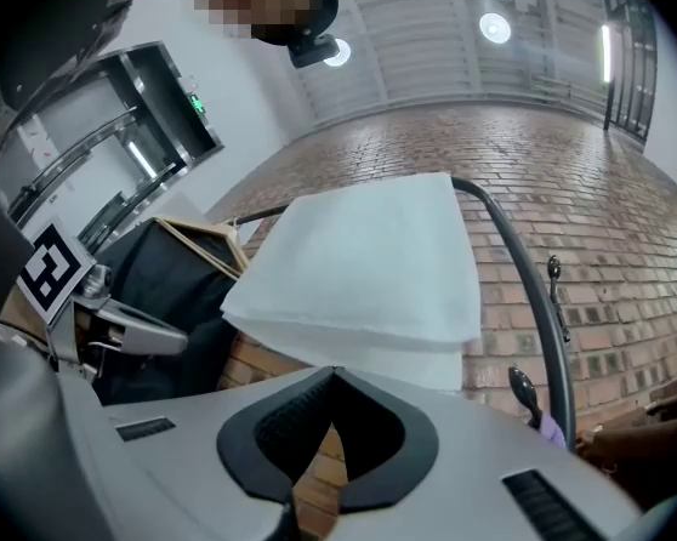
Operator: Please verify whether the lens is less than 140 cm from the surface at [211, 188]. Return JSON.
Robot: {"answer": false}
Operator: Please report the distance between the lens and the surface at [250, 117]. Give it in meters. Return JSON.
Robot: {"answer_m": 2.422}
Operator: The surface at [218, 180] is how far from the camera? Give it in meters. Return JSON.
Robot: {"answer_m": 2.120}
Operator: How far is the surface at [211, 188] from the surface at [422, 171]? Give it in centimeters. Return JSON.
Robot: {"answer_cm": 251.3}
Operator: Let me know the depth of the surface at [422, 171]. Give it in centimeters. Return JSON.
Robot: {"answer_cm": 80.4}
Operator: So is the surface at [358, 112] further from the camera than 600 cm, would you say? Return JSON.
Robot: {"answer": false}
